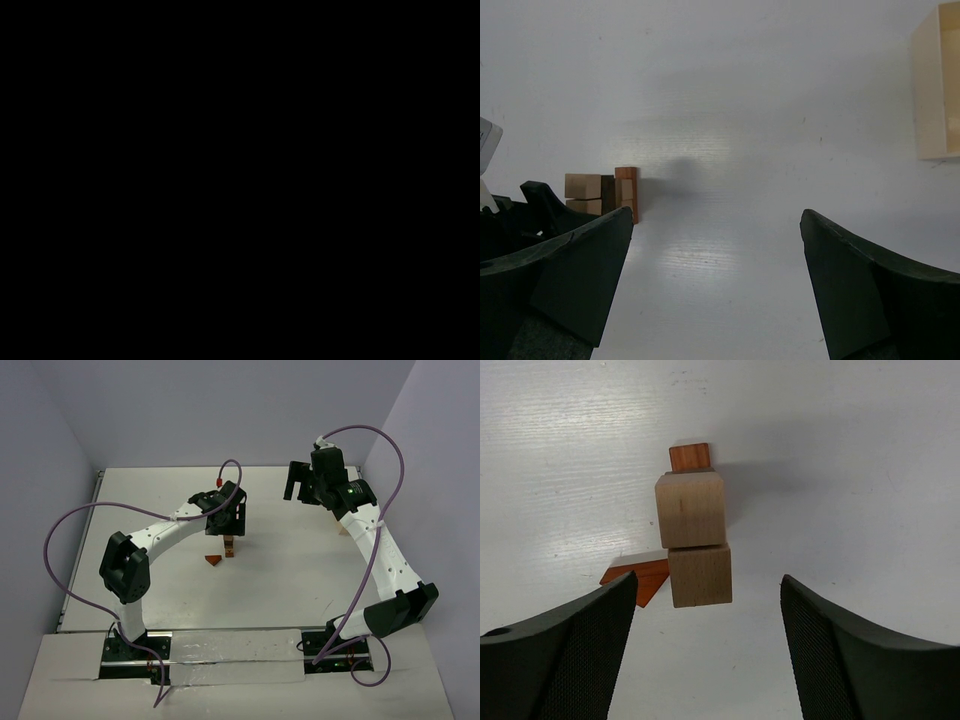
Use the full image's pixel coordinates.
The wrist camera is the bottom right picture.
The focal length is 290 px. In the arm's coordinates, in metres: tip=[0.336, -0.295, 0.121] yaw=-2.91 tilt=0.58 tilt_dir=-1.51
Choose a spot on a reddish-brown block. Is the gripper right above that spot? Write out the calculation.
Reddish-brown block: at (689, 457)
Spot straight below the gripper: (707, 576)
Offset right in the picture ≈ -0.007 m
Offset up in the picture ≈ 0.054 m
Picture right, in the arm's axes = (cos(yaw), sin(yaw)) = (cos(-2.91), sin(-2.91)) = (-0.973, -0.230)
Picture up, in the arm's axes = (-sin(yaw), cos(yaw)) = (0.230, -0.973)
Move = offset right × picture right + offset up × picture up = -0.007 × (-0.973, -0.230) + 0.054 × (0.230, -0.973) = (0.019, -0.051) m
Goal = tip + move = (0.336, -0.295) + (0.019, -0.051) = (0.355, -0.346) m
Distance to move = √(0.019² + (-0.051)²) = 0.054 m
Lined up (within 0.02 m)? 0.054 ≥ 0.02, so no
